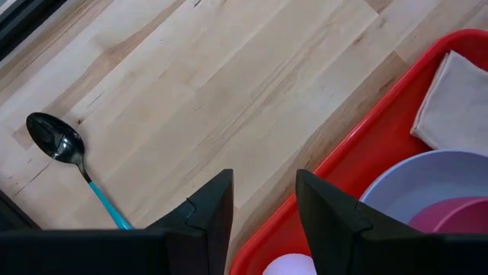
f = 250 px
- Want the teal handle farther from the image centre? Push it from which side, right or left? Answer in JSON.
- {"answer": "right"}
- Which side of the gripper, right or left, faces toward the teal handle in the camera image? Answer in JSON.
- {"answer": "left"}
